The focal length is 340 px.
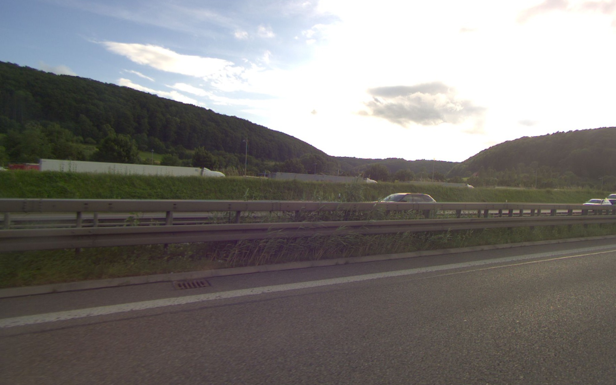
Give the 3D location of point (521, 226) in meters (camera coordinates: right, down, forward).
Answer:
(7.53, 1.15, 11.90)

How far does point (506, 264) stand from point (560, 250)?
3.38 m

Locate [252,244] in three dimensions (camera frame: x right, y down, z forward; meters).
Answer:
(-1.13, 1.02, 7.03)

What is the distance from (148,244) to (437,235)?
7.07 meters

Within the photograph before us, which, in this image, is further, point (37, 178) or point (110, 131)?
point (110, 131)

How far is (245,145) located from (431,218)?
31.2m

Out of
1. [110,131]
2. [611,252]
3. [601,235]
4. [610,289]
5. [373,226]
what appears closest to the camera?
[610,289]

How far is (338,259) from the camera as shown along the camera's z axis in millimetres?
7237

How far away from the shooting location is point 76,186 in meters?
23.3

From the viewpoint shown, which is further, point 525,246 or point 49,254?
point 525,246

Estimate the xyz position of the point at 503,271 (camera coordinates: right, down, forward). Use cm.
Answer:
(376, 147, 651)

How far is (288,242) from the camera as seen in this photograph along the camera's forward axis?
7269 mm

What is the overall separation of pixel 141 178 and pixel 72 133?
45.4 meters

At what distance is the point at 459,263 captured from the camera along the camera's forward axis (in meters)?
7.25

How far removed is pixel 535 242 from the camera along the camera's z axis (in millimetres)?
10435

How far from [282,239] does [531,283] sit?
4623mm

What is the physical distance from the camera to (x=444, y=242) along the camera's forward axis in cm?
908

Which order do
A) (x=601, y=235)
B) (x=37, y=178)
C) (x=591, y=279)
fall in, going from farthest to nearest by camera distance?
(x=37, y=178) → (x=601, y=235) → (x=591, y=279)

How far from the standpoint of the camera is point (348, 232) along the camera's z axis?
8234 mm

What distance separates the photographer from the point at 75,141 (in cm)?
5741

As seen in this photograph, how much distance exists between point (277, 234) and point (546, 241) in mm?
8981

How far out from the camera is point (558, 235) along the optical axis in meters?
11.7

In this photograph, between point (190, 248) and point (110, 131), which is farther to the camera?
point (110, 131)
